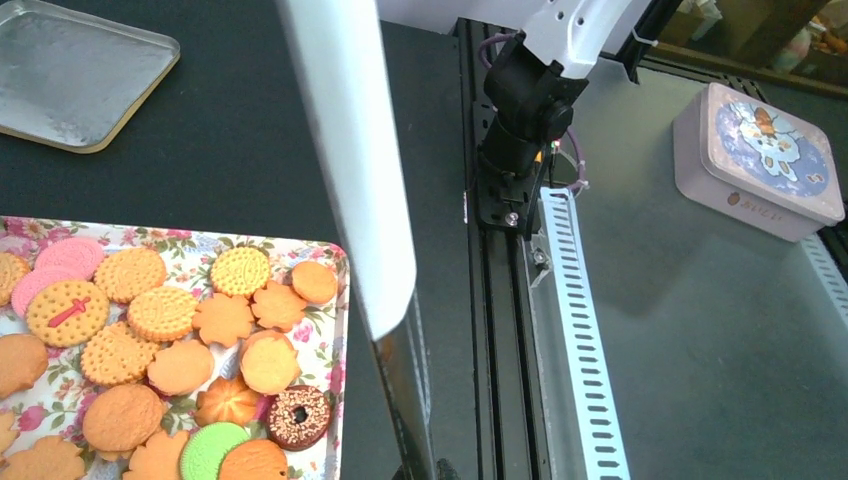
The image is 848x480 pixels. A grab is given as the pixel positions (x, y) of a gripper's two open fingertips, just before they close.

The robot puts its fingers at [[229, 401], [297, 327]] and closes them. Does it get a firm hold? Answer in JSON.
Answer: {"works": true}

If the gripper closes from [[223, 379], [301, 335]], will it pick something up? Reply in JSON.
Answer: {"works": true}

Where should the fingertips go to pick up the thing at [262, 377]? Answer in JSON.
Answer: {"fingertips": [[228, 417], [299, 317]]}

